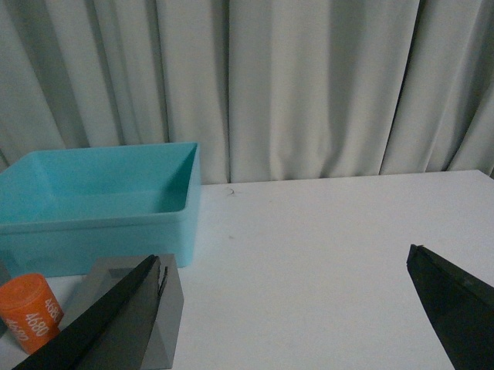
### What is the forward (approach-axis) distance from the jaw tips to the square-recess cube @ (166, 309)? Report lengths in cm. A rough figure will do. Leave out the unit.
14

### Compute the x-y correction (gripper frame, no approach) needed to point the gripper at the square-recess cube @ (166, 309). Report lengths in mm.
left 95, down 206

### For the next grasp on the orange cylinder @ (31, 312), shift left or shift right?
left

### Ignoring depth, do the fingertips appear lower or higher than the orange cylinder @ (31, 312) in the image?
higher

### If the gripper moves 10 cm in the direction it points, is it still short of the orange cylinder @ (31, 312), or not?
yes

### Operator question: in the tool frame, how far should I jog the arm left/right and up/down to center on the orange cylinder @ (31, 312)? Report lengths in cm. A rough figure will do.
left 22, down 19

